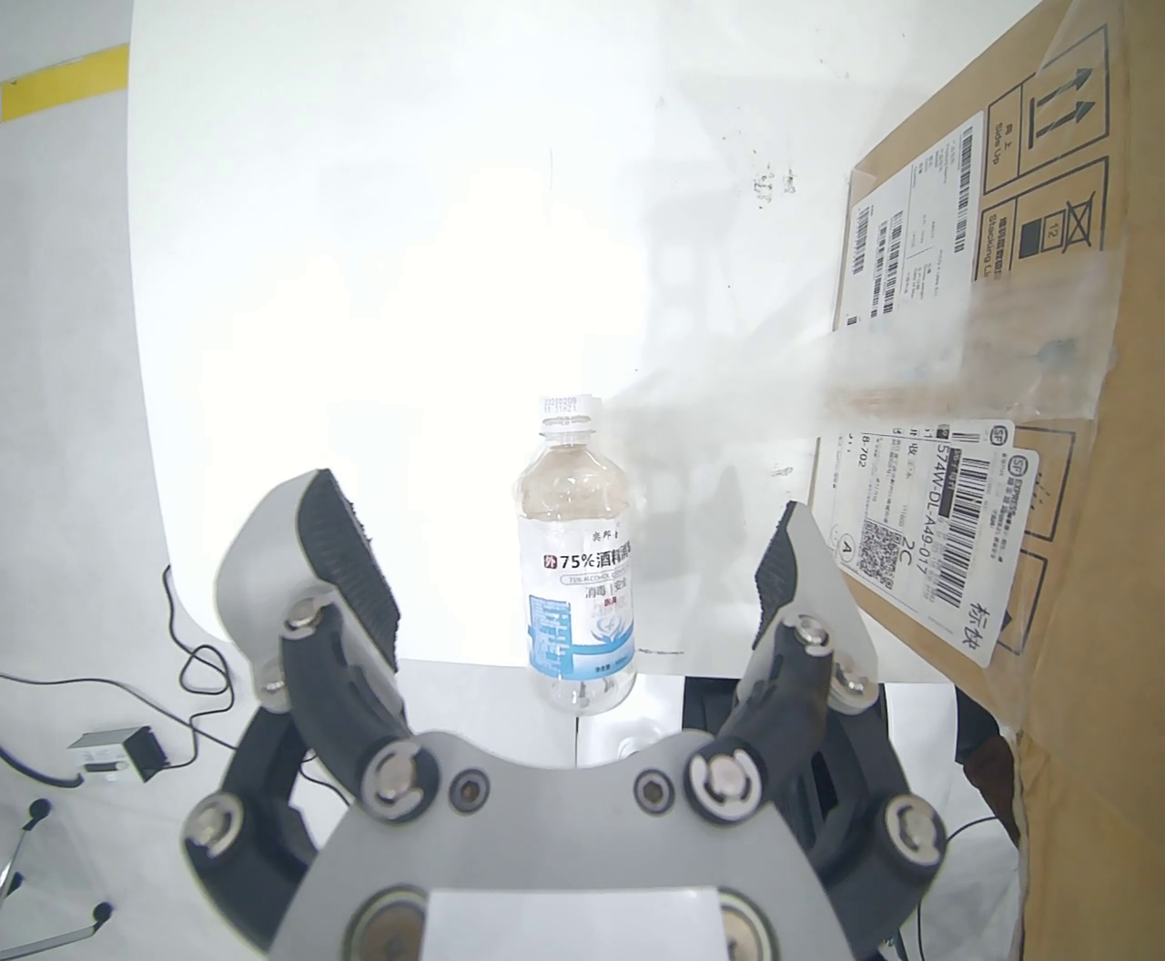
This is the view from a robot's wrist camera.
(1) Can u tell how long the bottle at (572, 495) is
Round it.
Solution: about 17 cm
